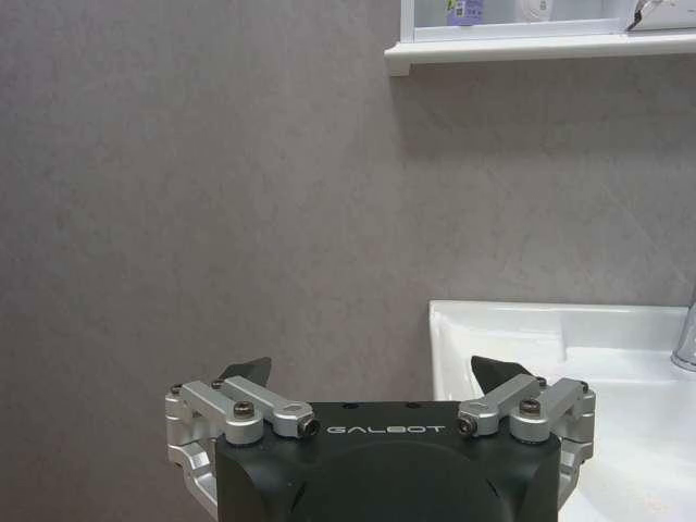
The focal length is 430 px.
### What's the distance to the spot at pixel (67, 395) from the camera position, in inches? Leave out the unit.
35.7

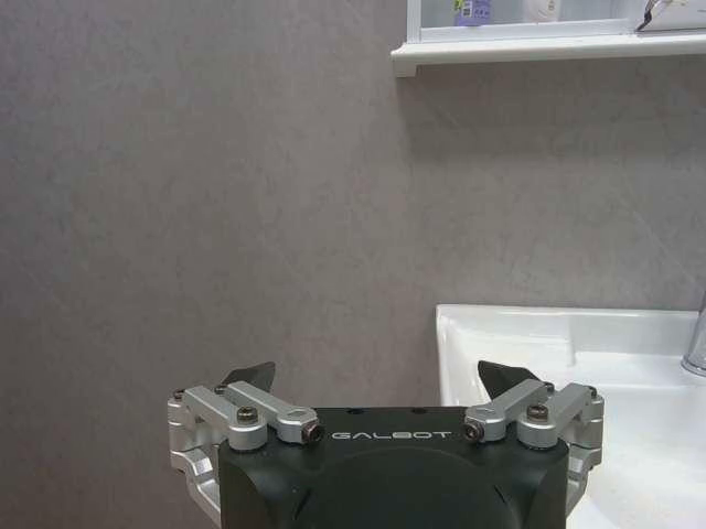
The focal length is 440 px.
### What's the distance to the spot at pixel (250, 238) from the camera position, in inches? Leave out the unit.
29.9

